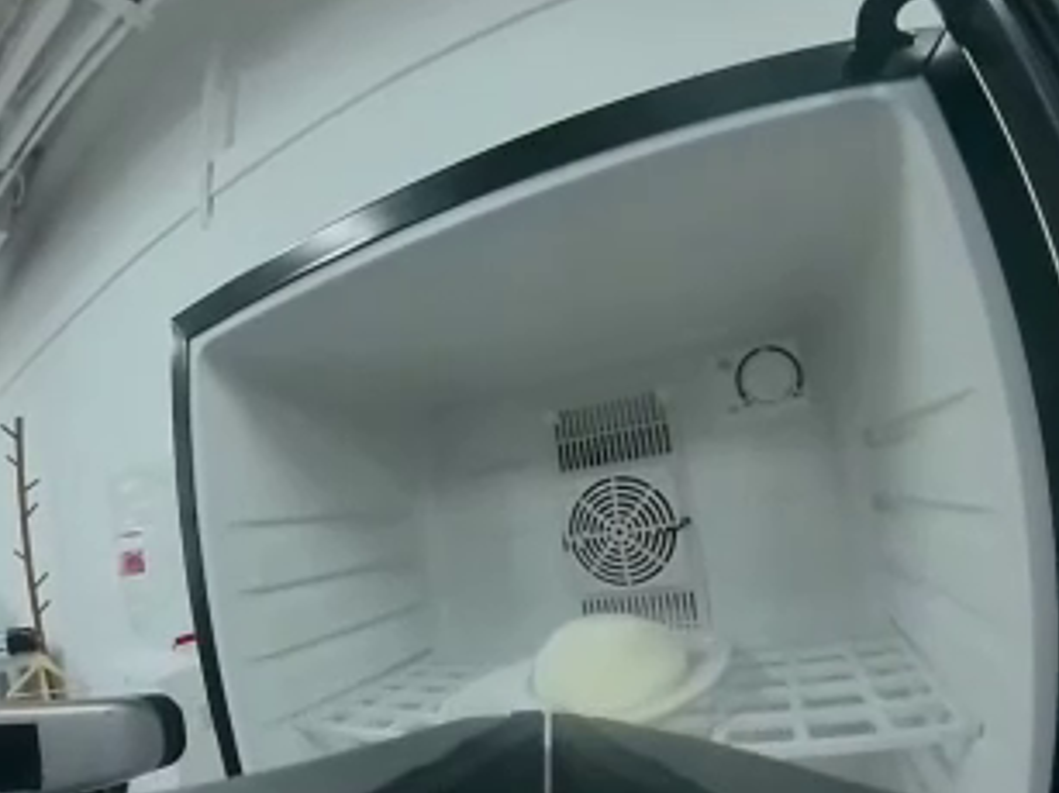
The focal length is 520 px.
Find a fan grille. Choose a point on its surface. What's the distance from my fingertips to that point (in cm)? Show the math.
Where the fingertips would meet: at (522, 701), depth ≈ 10.7 cm
Fan grille: at (622, 529), depth ≈ 37.2 cm
Ahead = object depth − fingertip depth = 37.2 − 10.7 = 26.5 cm
Right of the fingertips ≈ 5.5 cm
Down from the fingertips ≈ 0.0 cm
Distance = √(ahead² + right² + down²) = √(26.5² + 5.5² + 0.0²) = 27.1 cm
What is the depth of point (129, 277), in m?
1.420
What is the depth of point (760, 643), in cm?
34.0
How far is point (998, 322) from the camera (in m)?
0.131
